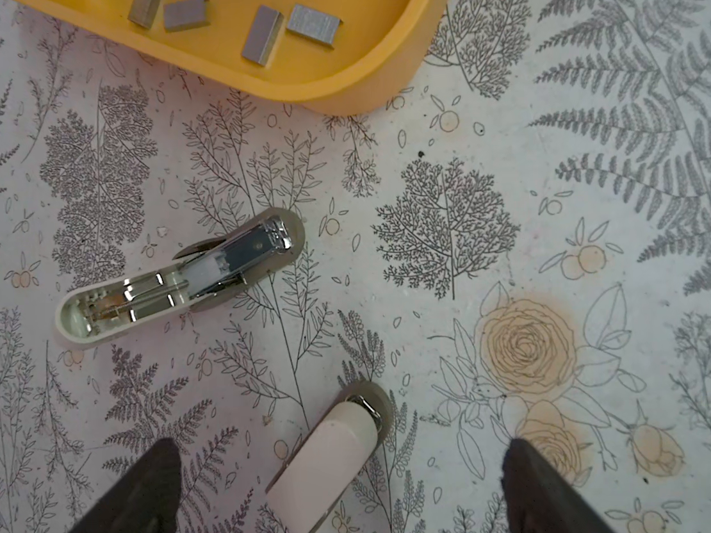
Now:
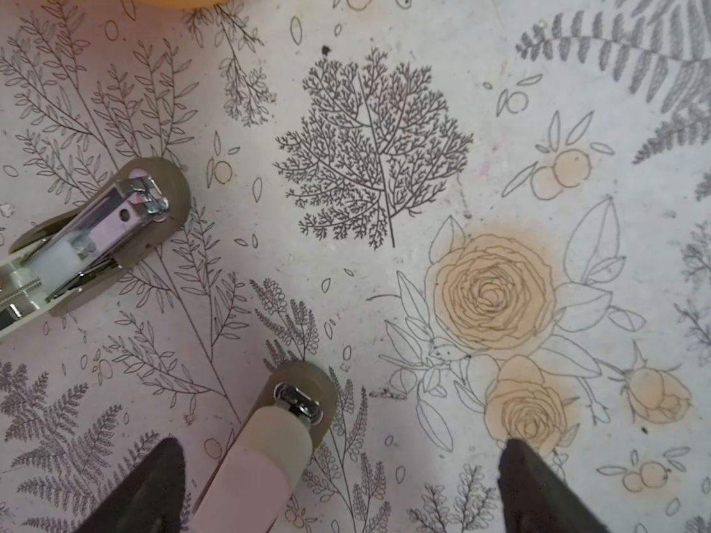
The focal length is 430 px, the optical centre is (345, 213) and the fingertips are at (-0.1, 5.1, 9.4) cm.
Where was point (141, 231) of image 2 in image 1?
[267, 259]
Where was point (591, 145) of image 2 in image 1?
[606, 244]
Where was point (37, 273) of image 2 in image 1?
[186, 277]
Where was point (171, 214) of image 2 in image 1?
[291, 251]
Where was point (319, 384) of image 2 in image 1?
[383, 401]
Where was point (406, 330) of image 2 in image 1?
[456, 367]
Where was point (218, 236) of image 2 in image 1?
[319, 272]
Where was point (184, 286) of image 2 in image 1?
[285, 307]
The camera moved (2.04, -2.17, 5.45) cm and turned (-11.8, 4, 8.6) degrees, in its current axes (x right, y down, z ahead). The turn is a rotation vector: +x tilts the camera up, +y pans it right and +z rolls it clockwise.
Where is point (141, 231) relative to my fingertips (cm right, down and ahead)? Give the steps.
Same point in image 1: (267, 259)
Lens distortion: small
Corrected for the turn = (267, 259) rotated by (11.8, -4, -8.6) degrees = (237, 184)
Shift in x = 237 − 141 = 96 px
Pixels from centre = 237 − 345 = -108 px
Depth = (focal length × move right − pixels from centre × move ahead) / shift = (430 × 2.04 − (-108) × 5.45) / 96 = (877.2 − (-588.6)) / 96 = 1465.8 / 96 = 15.3 cm
Right of the camera = (x − centre x) × depth / focal length = (141 − 345) × 15.3 / 430 = -7.3 cm
Down from the camera = (y − centre y) × depth / focal length = (231 − 213) × 15.3 / 430 = 0.6 cm
From the fingertips = (right, down, depth) − fingertips = (-7.3, 0.6, 15.3) − (-0.1, 5.1, 9.4) = (-7.2, -4.5, 5.9) cm
Between the fingers? no
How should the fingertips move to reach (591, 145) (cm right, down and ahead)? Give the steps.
Same point in image 1: (606, 244)
Lens distortion: small
Corrected for the turn = (606, 244) rotated by (11.8, -4, -8.6) degrees = (565, 119)
Shift in x = 565 − 591 = -26 px
Pixels from centre = 565 − 345 = 220 px
Depth = (focal length × move right − pixels from centre × move ahead) / shift = (430 × 2.04 − 220 × 5.45) / (-26) = (877.2 − 1199) / (-26) = -321.8 / (-26) = 12.4 cm
Right of the camera ≈ 7.1 cm
Down from the camera ≈ -1.8 cm
From the fingertips = (right, down, depth) − fingertips = (7.1, -1.8, 12.4) − (-0.1, 5.1, 9.4) = (7.2, -6.9, 3.0) cm
Between the fingers? no
